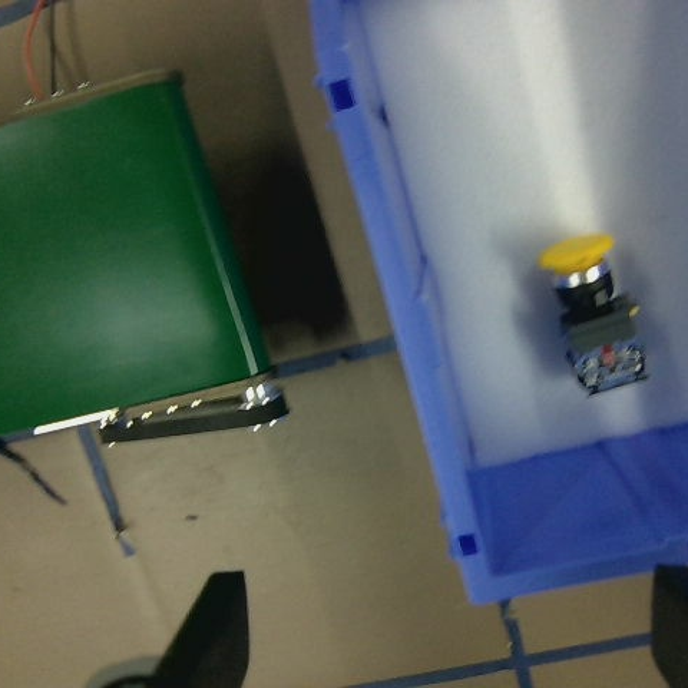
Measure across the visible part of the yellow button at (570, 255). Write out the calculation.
Physical span ≈ 3.7 cm
Edge pixels: (539, 264), (613, 245)
Span in pixels = √((613 - 539)² + (264 - 245)²) = 76 px
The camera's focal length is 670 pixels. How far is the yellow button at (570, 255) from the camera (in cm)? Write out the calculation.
Distance from the camera = focal length · physical span / span in pixels = 670 · 3.7 / 76 = 32.6 cm
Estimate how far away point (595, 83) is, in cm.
33.8
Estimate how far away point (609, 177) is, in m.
0.348
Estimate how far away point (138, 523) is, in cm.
45.0
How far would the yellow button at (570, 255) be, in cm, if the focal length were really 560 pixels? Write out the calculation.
Distance from the camera = focal length · physical span / span in pixels = 560 · 3.7 / 76 = 27.3 cm
